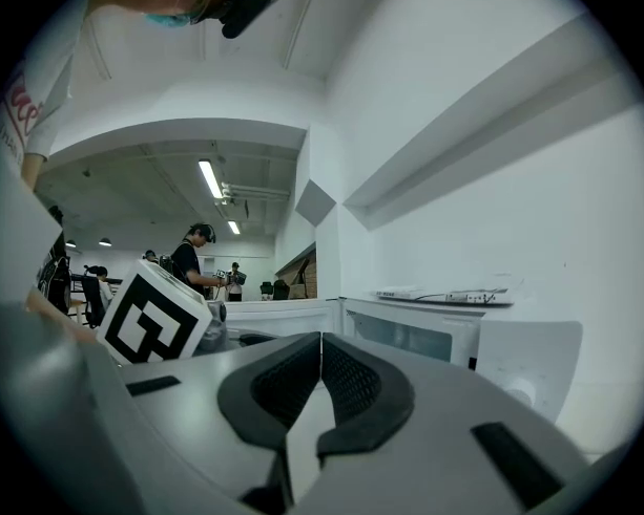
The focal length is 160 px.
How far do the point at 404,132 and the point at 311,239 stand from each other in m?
1.209

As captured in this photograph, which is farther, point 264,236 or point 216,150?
point 264,236

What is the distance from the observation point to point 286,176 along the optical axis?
9.517ft

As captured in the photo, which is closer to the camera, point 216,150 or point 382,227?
point 382,227

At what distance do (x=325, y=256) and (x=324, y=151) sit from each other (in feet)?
2.174

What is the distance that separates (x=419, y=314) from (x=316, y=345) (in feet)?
0.596

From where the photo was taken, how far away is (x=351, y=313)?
1.358ft

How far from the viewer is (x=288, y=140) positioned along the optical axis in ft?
3.461

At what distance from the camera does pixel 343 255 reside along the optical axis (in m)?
0.792

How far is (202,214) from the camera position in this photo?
175.04 inches

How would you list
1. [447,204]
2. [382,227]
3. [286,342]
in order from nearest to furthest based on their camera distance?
[286,342], [447,204], [382,227]

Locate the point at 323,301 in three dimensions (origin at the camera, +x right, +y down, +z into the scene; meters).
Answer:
(0.002, 0.114, 0.400)

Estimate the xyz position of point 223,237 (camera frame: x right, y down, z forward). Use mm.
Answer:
(-3351, -675, 4903)

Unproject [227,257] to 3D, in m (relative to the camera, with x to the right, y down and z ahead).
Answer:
(-3.133, 0.000, 4.849)

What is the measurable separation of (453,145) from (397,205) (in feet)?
1.106

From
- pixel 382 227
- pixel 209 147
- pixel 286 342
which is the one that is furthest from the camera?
pixel 209 147

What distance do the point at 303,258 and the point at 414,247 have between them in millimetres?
1810

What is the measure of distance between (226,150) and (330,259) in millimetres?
2739

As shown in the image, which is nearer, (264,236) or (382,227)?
(382,227)

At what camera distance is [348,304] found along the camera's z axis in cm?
39.8

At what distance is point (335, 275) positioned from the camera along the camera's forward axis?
0.831 meters

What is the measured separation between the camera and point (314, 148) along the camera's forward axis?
864 millimetres

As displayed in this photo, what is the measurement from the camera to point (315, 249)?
1.690 meters
